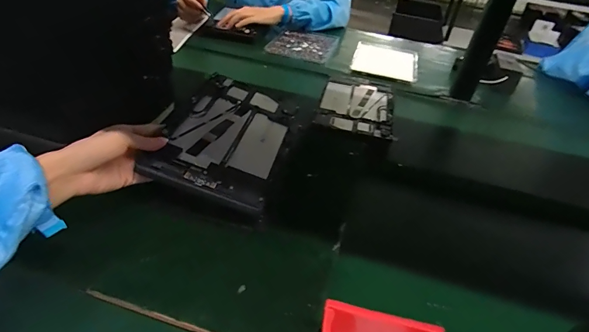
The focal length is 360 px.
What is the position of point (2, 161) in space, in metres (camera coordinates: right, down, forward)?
(-0.260, -0.004, 0.324)

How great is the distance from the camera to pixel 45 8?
1.395 feet

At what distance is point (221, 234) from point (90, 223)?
0.469 feet

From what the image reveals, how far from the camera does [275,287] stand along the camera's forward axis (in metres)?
0.40

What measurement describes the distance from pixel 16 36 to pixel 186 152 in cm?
24.6

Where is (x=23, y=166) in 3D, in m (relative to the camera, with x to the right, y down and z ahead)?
(-0.243, 0.001, 0.325)

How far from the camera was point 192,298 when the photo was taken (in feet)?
1.26

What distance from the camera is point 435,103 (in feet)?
2.82

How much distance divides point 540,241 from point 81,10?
72.6 centimetres

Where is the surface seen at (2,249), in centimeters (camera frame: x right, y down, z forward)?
(-24.4, 6.9, 30.3)

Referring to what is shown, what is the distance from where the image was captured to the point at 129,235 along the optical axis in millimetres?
412

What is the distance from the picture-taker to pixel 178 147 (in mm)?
441

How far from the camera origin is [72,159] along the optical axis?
1.185ft

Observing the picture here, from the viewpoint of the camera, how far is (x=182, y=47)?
968mm

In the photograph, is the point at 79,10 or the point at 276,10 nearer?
the point at 79,10

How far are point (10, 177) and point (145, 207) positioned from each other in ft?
0.44

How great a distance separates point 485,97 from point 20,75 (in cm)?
94.2

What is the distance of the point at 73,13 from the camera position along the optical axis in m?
0.44

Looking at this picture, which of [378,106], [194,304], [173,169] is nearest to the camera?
[194,304]

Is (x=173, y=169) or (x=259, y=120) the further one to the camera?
(x=259, y=120)

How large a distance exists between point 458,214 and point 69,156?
1.896 ft

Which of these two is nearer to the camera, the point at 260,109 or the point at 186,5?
the point at 260,109

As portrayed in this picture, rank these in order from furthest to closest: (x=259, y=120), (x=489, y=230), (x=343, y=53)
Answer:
(x=343, y=53) → (x=489, y=230) → (x=259, y=120)
